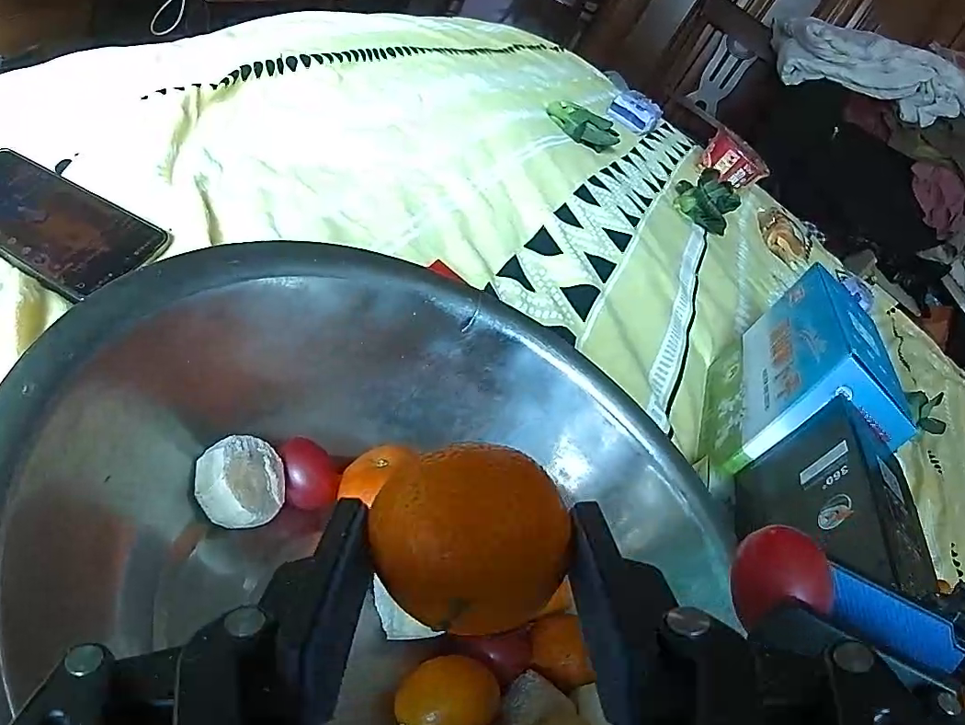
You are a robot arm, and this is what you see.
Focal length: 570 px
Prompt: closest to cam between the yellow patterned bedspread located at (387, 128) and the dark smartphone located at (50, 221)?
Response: dark smartphone

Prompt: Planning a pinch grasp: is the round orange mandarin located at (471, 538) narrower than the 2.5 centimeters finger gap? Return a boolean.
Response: false

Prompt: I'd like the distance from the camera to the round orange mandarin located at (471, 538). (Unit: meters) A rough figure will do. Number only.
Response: 0.10

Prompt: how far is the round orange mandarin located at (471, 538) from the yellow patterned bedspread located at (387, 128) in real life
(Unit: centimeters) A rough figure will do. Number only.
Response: 49

